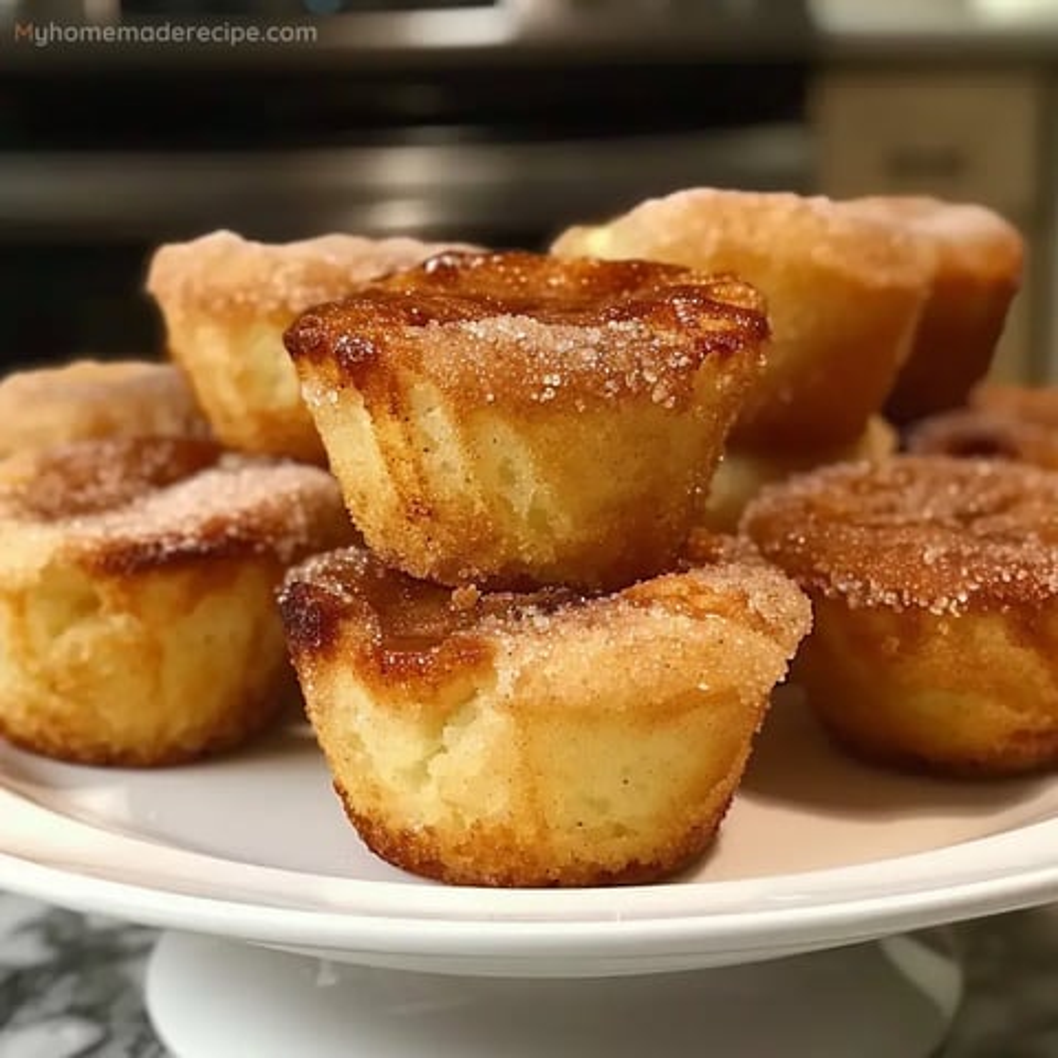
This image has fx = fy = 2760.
required jaw opening for the stack of muffins at x=534, y=567 - 5 cm
the stack of muffins at x=534, y=567 depth value - 30 cm
